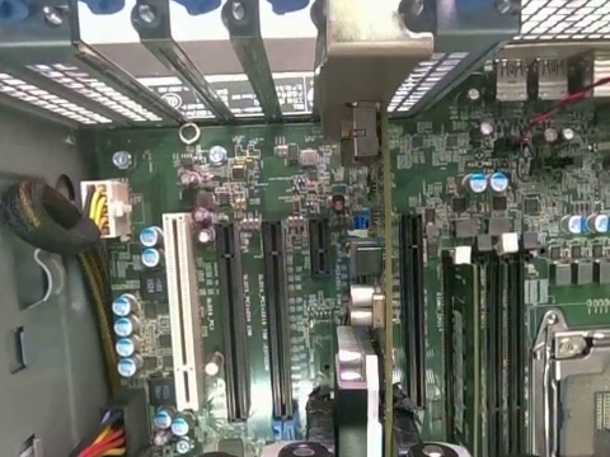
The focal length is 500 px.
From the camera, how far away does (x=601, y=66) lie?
195mm

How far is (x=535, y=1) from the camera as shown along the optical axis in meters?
0.150

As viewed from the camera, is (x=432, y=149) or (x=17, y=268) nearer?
(x=17, y=268)

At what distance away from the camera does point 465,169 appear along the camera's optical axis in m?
0.225

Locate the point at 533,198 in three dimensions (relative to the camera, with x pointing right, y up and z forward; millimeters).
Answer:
(105, 14, 224)

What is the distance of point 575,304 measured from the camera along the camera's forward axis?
0.742 ft

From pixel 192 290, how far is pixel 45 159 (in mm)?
76

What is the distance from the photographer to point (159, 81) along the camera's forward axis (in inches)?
6.23

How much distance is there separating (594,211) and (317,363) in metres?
0.147

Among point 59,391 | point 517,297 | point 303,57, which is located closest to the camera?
point 303,57

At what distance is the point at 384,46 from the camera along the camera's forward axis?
0.375 ft

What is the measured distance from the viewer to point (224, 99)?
0.608 feet

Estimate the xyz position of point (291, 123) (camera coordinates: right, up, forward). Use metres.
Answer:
(-0.006, 0.046, 0.225)

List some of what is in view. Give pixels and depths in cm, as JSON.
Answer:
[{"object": "gpu", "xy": [357, 391], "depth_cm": 12.6}, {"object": "motherboard", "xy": [245, 202], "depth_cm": 22.7}]

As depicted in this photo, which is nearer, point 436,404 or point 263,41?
point 263,41

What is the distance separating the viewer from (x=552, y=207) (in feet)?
0.739

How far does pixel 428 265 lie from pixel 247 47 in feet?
0.450

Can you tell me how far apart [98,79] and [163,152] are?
0.079 m
